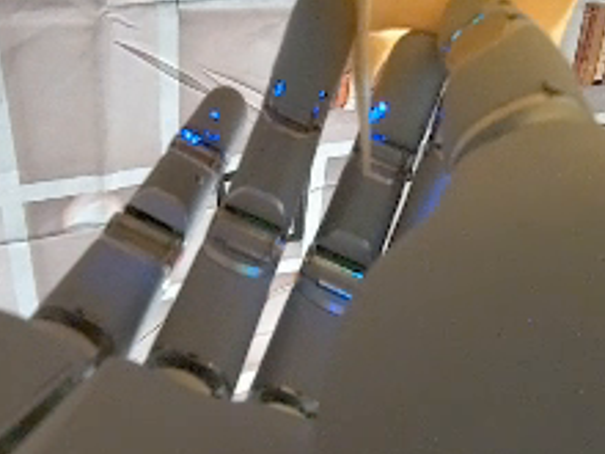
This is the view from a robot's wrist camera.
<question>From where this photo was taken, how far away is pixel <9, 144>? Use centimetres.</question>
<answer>51.7cm</answer>
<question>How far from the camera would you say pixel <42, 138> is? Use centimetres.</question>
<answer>52.8cm</answer>
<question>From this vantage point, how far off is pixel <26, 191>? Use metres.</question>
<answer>0.541m</answer>
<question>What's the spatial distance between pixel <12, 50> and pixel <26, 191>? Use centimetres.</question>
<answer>11.5cm</answer>
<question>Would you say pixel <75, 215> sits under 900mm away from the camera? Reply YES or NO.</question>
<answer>YES</answer>
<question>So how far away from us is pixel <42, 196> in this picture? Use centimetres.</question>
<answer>55.1cm</answer>
